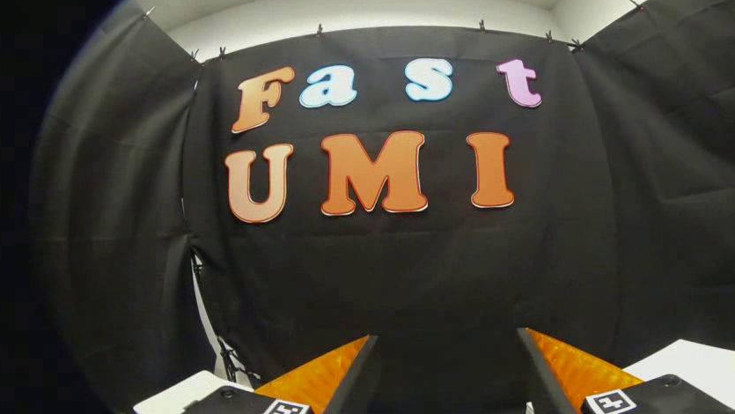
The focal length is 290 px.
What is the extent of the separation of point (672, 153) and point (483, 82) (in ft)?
2.95

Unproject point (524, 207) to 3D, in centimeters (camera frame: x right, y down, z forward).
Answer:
(61.2, -0.3, 101.8)

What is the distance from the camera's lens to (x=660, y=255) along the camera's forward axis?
0.66m

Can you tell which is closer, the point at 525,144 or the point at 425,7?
the point at 525,144

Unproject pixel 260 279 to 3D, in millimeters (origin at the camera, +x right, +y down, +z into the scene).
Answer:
(-493, 349, 1186)

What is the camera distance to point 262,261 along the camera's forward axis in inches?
46.32

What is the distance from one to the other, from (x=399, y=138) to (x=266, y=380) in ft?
5.20

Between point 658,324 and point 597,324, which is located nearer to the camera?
point 658,324

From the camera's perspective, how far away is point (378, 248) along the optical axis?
3.534 ft

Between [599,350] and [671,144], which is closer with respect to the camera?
[671,144]

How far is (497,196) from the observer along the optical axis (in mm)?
1037

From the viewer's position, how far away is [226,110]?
126.3 centimetres

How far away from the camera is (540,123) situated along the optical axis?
41.71 inches

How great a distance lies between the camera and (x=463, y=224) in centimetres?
104.7

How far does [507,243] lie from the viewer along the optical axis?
1.00 metres

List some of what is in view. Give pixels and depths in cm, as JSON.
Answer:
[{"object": "black cloth wall", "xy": [420, 282], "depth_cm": 104.4}]

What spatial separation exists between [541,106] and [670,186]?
0.71 metres

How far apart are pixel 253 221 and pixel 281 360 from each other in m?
0.78
